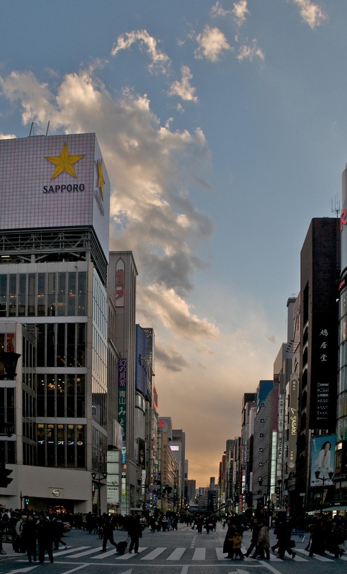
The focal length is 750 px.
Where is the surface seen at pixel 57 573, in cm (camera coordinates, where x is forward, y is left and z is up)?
(2330, 359, -889)

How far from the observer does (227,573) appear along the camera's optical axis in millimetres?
24444

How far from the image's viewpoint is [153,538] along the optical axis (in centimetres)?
5326

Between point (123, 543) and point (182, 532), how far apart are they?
41.5 m

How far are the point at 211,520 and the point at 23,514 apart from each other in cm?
3878

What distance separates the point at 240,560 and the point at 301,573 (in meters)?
6.43

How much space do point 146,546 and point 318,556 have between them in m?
11.7

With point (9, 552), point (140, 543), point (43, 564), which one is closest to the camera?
point (43, 564)

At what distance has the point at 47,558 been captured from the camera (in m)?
29.7

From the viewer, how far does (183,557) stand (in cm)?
3283

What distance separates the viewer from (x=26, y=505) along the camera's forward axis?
251 ft

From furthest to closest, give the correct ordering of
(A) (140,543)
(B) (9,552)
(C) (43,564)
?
(A) (140,543)
(B) (9,552)
(C) (43,564)

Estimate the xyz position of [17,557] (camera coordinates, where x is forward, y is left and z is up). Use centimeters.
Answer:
(2977, 619, -1075)

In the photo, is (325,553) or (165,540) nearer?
(325,553)

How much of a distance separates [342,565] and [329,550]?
5.87 meters

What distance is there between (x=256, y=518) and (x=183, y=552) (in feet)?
13.1

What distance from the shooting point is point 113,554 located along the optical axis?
34.1m

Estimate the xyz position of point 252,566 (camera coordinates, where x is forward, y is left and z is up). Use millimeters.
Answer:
(27217, -2860, -10128)

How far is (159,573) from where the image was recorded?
2421 centimetres

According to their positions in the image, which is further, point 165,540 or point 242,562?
point 165,540

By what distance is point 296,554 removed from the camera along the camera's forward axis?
34.8m

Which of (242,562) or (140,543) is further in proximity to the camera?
(140,543)

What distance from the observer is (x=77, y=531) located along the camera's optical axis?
64.8 m
